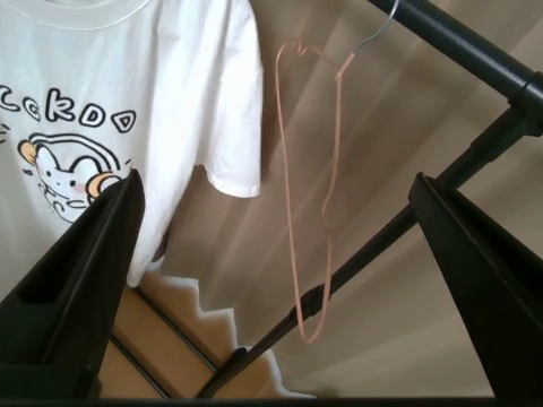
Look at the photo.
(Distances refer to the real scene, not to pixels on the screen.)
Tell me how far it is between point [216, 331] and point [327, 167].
Approximately 0.857 m.
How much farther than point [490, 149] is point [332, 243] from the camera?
Point [332, 243] sits 0.467 m further back.
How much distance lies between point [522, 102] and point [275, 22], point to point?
Close to 0.433 m.
